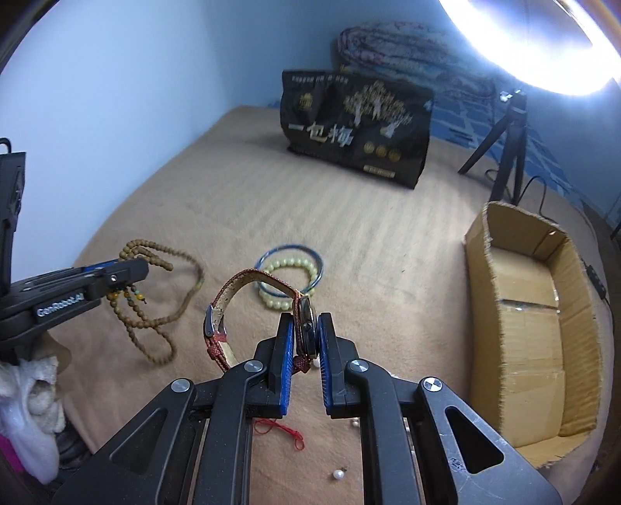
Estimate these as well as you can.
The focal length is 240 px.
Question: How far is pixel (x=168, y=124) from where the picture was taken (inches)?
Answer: Around 15.3 inches

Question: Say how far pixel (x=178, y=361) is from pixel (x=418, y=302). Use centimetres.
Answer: Around 23.8 centimetres

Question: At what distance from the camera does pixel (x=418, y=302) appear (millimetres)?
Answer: Around 207 millimetres

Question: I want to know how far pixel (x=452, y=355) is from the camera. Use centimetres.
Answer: Around 17.2 centimetres

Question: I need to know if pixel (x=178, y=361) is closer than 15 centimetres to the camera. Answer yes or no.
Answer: No

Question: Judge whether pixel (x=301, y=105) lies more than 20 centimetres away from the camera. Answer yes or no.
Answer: Yes

